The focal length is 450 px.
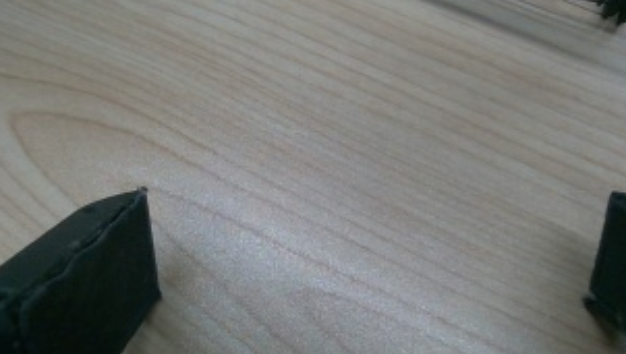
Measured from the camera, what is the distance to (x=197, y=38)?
129mm

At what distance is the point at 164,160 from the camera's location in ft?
0.36

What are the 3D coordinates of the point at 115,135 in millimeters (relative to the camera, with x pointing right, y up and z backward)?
(-50, 10, -115)

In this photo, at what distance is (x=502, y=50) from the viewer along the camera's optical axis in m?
0.12

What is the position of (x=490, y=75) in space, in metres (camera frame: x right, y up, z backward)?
(0.048, 0.027, -0.119)

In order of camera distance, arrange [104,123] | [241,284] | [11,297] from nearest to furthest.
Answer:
[11,297], [241,284], [104,123]

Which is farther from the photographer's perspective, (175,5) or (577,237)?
(175,5)

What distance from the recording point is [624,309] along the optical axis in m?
0.07

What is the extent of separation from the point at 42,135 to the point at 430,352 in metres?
0.11

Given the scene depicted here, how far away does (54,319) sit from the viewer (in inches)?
2.31

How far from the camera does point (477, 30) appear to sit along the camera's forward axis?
4.97 inches

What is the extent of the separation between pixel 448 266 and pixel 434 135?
3.3 centimetres

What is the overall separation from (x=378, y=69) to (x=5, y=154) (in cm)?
9.7

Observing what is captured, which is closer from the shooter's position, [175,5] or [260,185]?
[260,185]

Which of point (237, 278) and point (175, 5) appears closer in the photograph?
point (237, 278)

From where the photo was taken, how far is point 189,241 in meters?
0.10

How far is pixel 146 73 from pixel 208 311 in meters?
0.07

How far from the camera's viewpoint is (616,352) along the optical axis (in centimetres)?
8.7

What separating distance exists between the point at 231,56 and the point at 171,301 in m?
0.07

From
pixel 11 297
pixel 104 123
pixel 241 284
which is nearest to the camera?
pixel 11 297

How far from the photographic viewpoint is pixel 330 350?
0.09 meters

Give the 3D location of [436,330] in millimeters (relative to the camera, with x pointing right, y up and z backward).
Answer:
(25, -31, -90)

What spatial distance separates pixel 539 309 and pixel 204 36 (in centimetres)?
11.0
